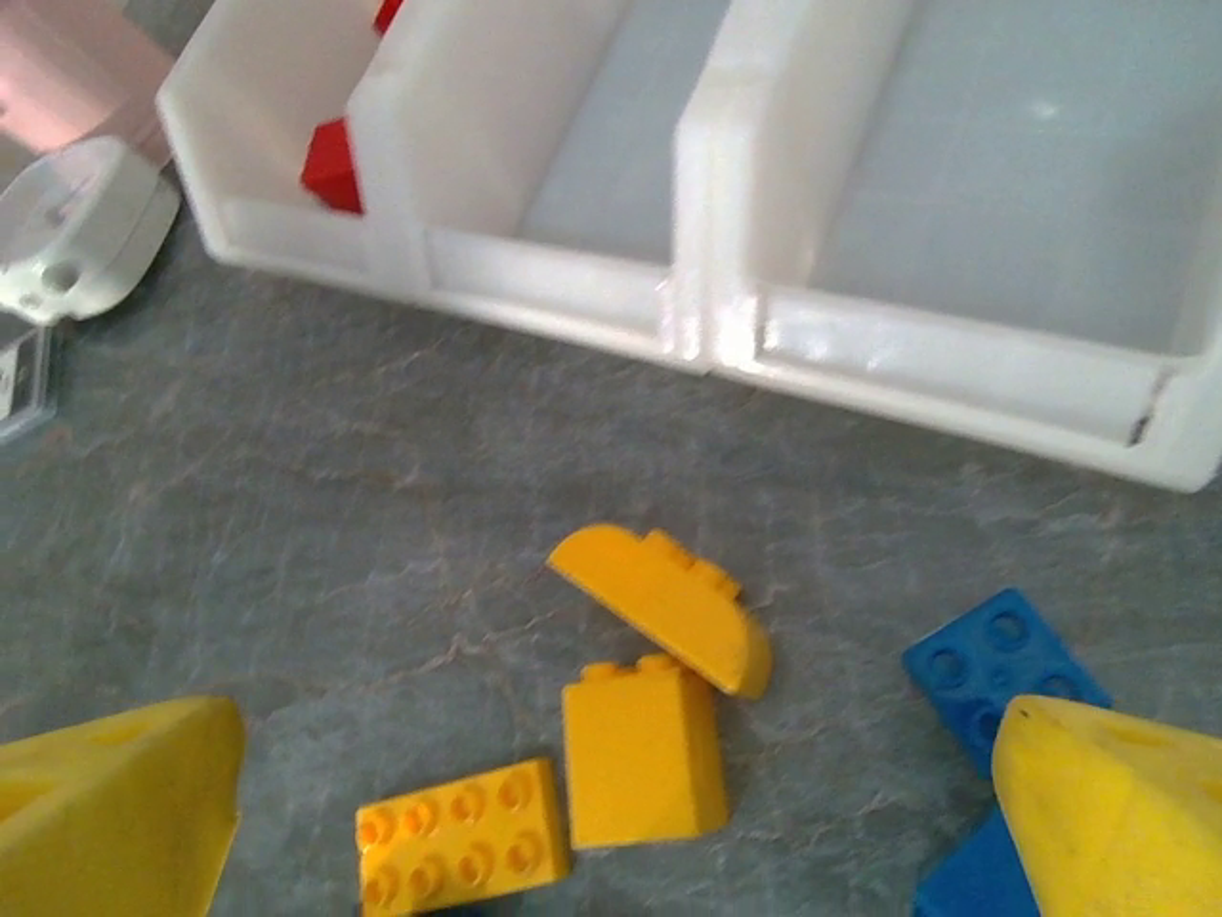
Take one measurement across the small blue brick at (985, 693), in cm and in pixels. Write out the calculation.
True span ≈ 3.2 cm
Endpoints: (944, 723), (1060, 640)
Span in the image = √((1060 − 944)² + (723 − 640)²) = 143 px
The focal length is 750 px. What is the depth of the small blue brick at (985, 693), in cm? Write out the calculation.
Depth = focal length × true span / span in the image = 750 × 3.2 / 143 = 16.8 cm
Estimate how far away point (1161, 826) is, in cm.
6.7
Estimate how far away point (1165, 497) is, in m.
0.186
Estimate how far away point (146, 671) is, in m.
0.296
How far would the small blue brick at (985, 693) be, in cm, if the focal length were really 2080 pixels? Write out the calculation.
Depth = focal length × true span / span in the image = 2080 × 3.2 / 143 = 46.5 cm
